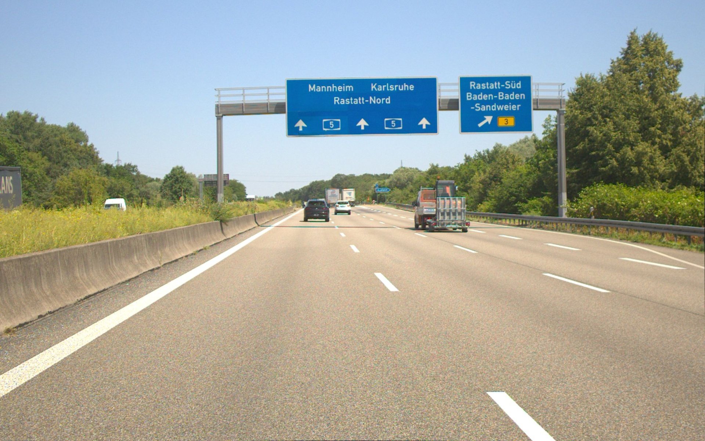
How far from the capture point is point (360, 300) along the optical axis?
782 inches

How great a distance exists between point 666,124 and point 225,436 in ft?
244

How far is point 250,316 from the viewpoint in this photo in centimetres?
1695

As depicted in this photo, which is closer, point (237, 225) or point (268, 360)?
point (268, 360)

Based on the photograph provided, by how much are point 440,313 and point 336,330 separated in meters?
2.86

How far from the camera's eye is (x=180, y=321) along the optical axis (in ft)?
52.6

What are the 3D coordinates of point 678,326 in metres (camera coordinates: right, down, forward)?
(4.18, 1.40, 16.02)

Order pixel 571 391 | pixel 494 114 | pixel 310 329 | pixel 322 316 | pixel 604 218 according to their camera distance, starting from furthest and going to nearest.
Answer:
1. pixel 494 114
2. pixel 604 218
3. pixel 322 316
4. pixel 310 329
5. pixel 571 391

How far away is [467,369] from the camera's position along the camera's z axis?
11.7m

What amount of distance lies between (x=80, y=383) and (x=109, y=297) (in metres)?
9.00

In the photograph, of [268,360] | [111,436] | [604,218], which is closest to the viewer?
[111,436]

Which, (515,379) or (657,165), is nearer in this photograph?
(515,379)

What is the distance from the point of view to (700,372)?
11619mm

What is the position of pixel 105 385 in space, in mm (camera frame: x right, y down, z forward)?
(-2033, 1394, 10437)

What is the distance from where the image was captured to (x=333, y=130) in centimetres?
7644

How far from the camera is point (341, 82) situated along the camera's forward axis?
76450mm

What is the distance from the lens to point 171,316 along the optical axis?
16734mm

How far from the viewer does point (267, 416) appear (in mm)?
9055

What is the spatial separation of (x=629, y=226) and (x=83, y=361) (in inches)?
1912

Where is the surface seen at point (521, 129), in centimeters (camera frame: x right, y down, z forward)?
(1047, -524, 7670)

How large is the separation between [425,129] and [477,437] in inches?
2704

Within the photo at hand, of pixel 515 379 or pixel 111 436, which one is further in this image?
pixel 515 379

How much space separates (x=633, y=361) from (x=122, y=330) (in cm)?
601
